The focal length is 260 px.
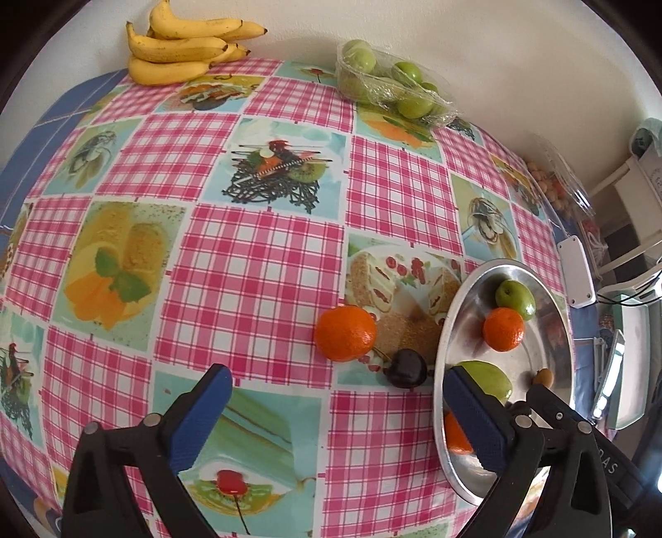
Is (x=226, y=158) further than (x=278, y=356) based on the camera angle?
Yes

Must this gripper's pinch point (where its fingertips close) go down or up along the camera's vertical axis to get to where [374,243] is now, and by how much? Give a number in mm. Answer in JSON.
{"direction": "up", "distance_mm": 74}

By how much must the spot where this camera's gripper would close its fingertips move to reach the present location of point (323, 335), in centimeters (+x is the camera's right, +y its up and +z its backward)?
(-0.7, 0.9, -1.8)

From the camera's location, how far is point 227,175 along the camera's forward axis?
7.46 inches

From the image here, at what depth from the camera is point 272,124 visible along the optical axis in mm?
219

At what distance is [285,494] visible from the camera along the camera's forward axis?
0.129 meters

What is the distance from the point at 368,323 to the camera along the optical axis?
0.151m

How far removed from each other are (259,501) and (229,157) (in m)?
0.279

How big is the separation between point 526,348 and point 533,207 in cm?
25.7

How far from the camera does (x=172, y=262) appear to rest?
0.157 m

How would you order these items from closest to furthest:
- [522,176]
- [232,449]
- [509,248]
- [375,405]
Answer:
[232,449]
[375,405]
[509,248]
[522,176]

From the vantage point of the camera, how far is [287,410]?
15.0 cm

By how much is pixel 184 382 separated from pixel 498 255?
32.6 centimetres

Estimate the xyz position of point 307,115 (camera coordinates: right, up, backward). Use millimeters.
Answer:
(-32, 199, -235)

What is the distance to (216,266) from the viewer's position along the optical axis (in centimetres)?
16.6

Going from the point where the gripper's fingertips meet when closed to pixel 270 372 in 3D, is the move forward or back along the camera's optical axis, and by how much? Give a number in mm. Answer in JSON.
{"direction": "forward", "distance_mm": 25}

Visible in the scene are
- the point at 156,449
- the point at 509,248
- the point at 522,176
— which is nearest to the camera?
the point at 156,449

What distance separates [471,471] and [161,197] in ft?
1.186

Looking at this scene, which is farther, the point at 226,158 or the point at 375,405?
the point at 226,158

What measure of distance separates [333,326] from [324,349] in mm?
15

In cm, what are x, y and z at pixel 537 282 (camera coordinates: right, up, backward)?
(22.1, 1.0, -21.4)

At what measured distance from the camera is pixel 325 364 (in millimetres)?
166

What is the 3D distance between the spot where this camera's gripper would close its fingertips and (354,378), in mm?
48

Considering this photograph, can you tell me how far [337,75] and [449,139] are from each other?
189mm

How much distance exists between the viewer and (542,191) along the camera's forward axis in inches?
13.77

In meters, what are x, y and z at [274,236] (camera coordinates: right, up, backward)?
(-0.046, 0.042, -0.184)

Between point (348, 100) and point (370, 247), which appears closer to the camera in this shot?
point (370, 247)
